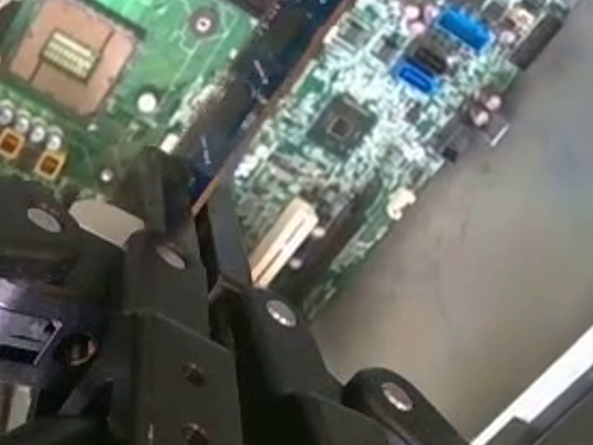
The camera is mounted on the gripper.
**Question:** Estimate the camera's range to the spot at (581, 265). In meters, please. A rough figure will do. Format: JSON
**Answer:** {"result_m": 0.29}

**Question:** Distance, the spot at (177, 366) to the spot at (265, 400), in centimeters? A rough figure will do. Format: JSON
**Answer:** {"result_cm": 2}

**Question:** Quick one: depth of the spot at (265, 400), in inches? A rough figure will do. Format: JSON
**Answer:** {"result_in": 4}

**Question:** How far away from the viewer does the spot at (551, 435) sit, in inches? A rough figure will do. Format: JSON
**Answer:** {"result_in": 10}

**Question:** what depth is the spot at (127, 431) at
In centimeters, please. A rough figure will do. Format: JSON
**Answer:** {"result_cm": 8}

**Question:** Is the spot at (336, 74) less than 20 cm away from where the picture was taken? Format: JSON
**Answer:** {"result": false}

